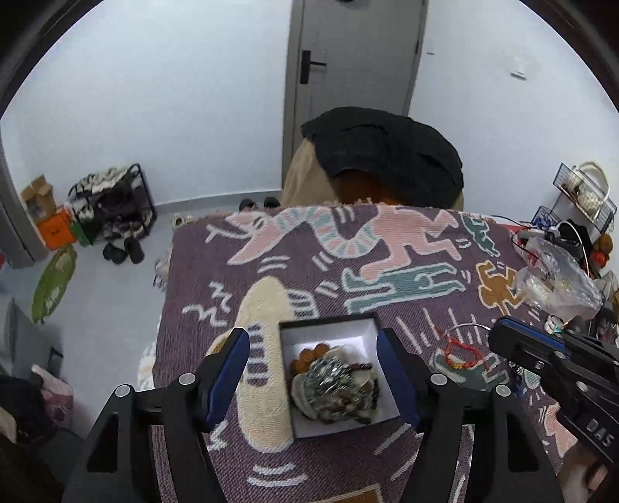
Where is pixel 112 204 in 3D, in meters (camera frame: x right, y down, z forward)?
(-1.384, -0.446, 1.174)

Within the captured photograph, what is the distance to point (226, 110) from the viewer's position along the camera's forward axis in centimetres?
116.3

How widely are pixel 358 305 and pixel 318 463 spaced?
209 millimetres

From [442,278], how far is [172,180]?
1.733m

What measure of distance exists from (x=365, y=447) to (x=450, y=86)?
1625 millimetres

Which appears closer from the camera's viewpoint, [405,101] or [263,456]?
[263,456]

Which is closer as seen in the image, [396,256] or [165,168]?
[396,256]

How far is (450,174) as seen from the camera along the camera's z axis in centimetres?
55.2

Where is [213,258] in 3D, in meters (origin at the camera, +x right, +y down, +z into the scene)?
(-0.152, -0.016, 0.348)

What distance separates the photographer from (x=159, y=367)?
8.56 inches

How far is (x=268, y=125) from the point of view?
1319 mm

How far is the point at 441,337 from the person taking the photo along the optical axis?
29.0 cm

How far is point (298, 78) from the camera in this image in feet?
3.623

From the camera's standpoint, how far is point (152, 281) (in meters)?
1.185

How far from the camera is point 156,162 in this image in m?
1.262

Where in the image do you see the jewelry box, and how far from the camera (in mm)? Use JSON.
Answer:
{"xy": [336, 371], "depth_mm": 226}

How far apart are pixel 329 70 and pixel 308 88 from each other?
18.3 centimetres

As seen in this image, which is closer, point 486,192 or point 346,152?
point 346,152
